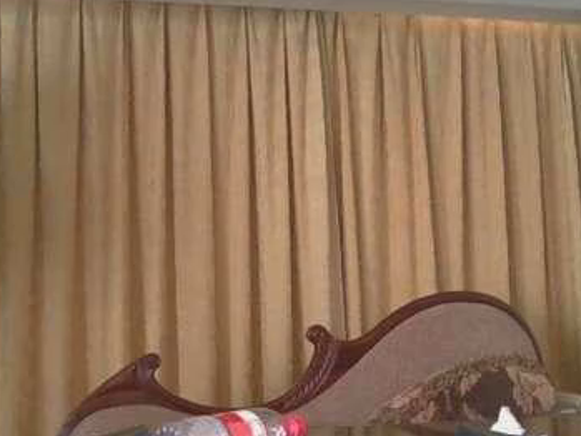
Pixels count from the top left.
Prompt: Can you tell how far the spot at pixel (430, 42) is from the camera, in m? Number only.
Response: 3.03

Prompt: Identify whichever of the spot at pixel (446, 358) and the spot at pixel (541, 105) lies farther from the camera.
Response: spot at pixel (541, 105)

Prompt: Is it more than 1 m from the camera to the spot at pixel (312, 183)?
Response: yes

Prompt: How far away does the spot at pixel (62, 99) sit from the point where this was shot, in m? Number only.
Response: 2.64

